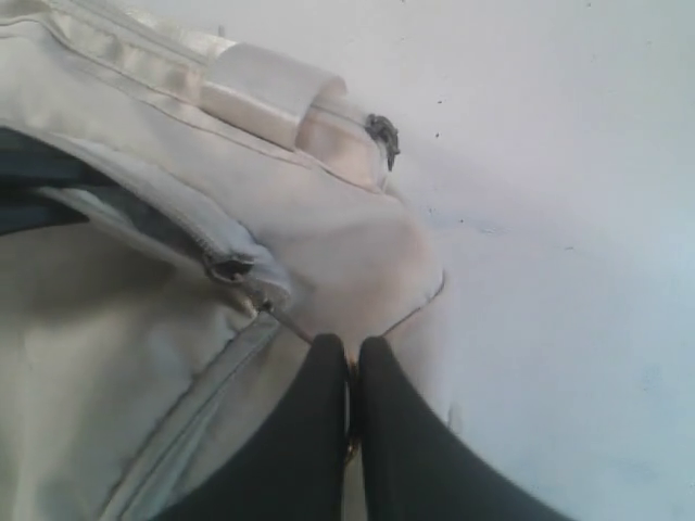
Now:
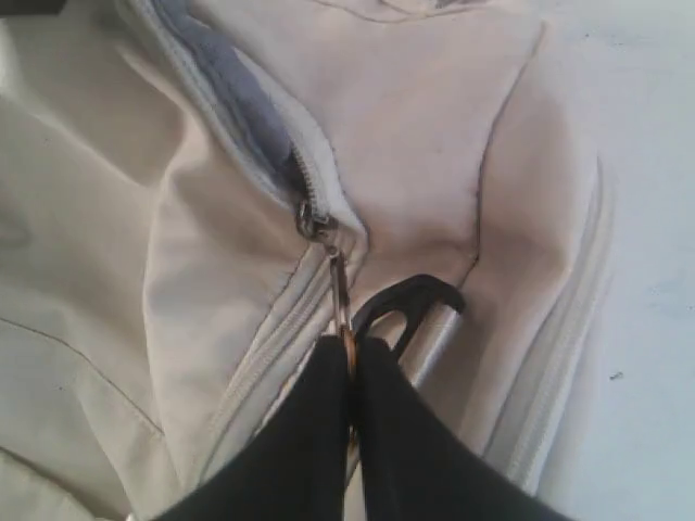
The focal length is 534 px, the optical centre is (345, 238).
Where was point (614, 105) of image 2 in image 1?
[484, 291]
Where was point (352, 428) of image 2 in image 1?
on the gripper
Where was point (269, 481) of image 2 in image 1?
on the gripper
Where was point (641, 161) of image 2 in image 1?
[506, 344]
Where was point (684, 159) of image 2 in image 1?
[543, 344]
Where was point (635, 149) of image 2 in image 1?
[502, 333]
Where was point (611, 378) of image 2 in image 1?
out of view
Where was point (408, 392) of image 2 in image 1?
on the gripper
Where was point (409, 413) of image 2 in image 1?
on the gripper
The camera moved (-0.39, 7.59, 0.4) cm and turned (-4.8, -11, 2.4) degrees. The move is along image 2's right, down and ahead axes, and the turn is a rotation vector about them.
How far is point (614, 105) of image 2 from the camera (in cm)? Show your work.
In image 1: (484, 291)
Lens distortion: small
With the camera's turn undone = (484, 291) rotated by (4.8, 11, -2.4) degrees = (601, 240)
Parallax in y = 240 - 105 = 135 px
Pixels from centre = 240 - 238 = 2 px
Depth = (focal length * move down - pixels from centre * move ahead) / parallax = (534 * 7.59 - 2 * 0.4) / 135 = (4053.06 - 0.8) / 135 = 4052.26 / 135 = 30.0 cm
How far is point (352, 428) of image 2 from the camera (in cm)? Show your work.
In image 1: it moves with the camera, so can't triangulate
Depth ~ 10.4 cm
